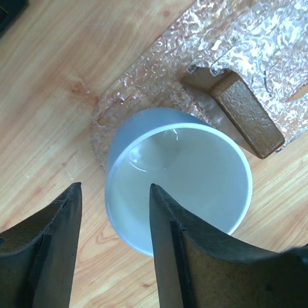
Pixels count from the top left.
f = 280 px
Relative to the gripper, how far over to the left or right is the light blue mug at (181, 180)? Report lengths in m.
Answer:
0.052 m to the right.
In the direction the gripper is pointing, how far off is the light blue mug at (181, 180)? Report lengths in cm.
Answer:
About 4.6 cm.
